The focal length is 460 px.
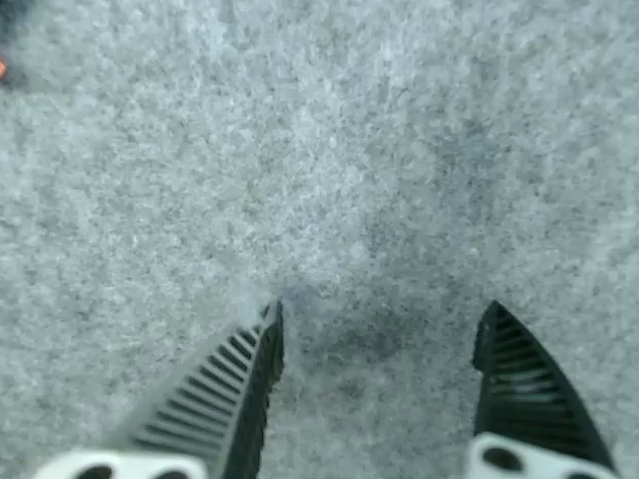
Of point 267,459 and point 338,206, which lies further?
point 267,459

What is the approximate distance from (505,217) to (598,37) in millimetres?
52

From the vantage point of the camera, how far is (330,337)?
0.142 meters

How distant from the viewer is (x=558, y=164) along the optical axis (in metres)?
0.131

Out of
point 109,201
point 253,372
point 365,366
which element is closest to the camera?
point 253,372

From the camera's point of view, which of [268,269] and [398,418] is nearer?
[268,269]

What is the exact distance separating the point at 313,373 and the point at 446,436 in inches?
2.16

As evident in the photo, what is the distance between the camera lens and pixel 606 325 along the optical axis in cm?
15.1

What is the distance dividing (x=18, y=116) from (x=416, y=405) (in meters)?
0.143

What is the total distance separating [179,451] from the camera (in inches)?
2.98

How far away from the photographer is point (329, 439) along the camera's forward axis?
0.156 meters

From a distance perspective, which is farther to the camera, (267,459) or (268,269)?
(267,459)

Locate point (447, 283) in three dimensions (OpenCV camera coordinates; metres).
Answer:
(0.039, 0.014, 0.140)

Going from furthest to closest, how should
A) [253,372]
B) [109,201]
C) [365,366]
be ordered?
[365,366]
[109,201]
[253,372]

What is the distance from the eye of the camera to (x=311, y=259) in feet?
0.436

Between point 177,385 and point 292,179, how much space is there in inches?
2.36

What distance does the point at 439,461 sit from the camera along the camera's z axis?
6.45 inches

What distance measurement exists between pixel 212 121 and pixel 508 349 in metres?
0.090

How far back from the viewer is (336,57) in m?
0.116

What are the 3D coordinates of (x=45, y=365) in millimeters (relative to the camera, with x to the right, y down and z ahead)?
(-81, 37, 135)

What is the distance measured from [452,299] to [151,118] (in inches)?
3.96

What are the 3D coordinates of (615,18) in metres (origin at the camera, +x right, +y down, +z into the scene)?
(0.077, -0.058, 0.119)

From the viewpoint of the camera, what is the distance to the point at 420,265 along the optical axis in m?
0.137
